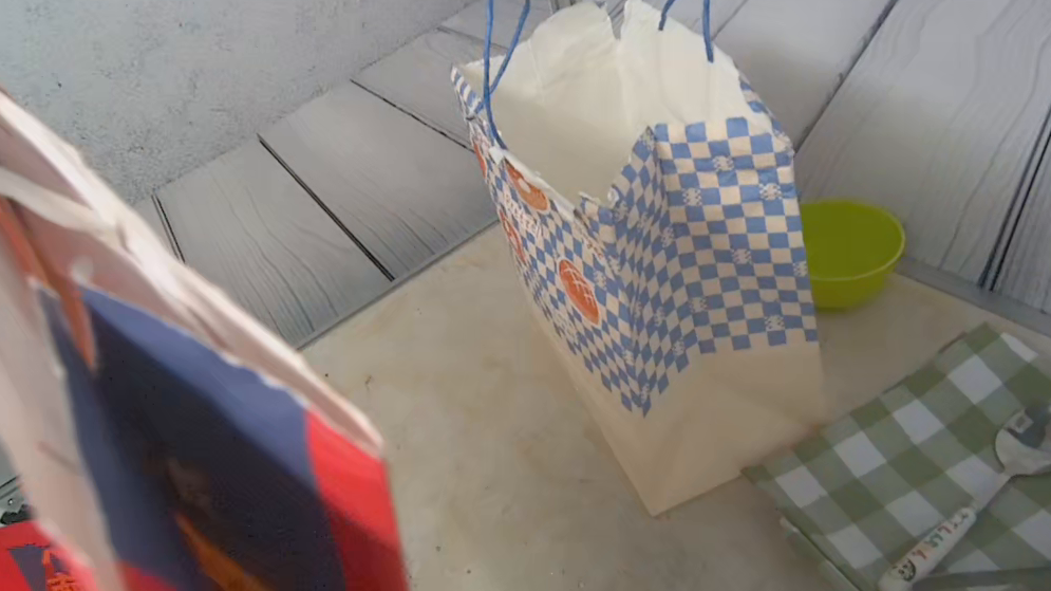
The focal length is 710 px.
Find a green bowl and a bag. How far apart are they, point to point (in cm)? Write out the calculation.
Green bowl: pixel (851, 233), depth ≈ 62.0 cm
Bag: pixel (661, 268), depth ≈ 45.9 cm
Difference in the image plane ≈ 21.9 cm
Depth difference = 62.0 − 45.9 = 16.1 cm
Straight-line distance = √(difference in the image plane² + depth difference²) = √(21.9² + 16.1²) = 27.2 cm
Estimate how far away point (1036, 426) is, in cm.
45.9
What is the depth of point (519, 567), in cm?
53.0
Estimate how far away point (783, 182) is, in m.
0.414
